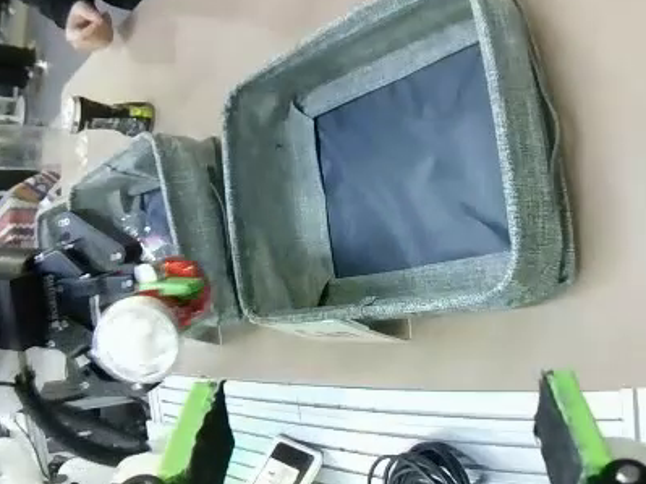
[request] I want to know how far the Can basket located at x=535, y=144 is from the camera. Use inches. Number only.
[reply] 13.6
[request] How much further away from here is the dark can located at x=115, y=115 than pixel x=617, y=408 in inches? Number only.
[reply] 12.6
[request] depth of pixel x=305, y=0
Use inches. Number only.
[reply] 22.7
[request] What's the camera's distance to pixel x=285, y=308 in inches? Number only.
[reply] 21.2
[request] between pixel x=282, y=206 and pixel x=465, y=352 which is further from camera
[reply] pixel x=282, y=206
[request] What depth would a depth sensor at the camera report for pixel x=606, y=185 in inches? Number only.
[reply] 14.0
[request] Distance from the dark can located at x=115, y=115 to the Can basket located at x=535, y=144 in inches? Number only.
[reply] 25.2
[request] Not the pixel distance, the real one: how far is pixel x=617, y=408 from pixel x=465, y=352 in inches? Number only.
[reply] 6.9
